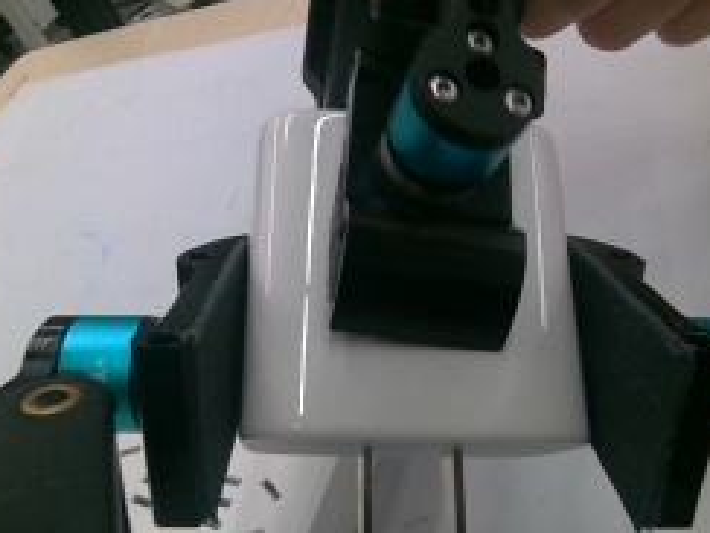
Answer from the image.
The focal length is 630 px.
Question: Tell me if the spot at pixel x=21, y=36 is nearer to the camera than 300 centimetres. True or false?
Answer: true

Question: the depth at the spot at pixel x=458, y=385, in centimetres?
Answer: 8.7

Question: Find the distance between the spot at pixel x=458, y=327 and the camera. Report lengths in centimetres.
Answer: 8.7

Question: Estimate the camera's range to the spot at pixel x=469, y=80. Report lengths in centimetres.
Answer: 8.6

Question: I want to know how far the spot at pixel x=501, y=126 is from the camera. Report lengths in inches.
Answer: 3.0

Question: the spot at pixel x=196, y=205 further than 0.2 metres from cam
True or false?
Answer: true

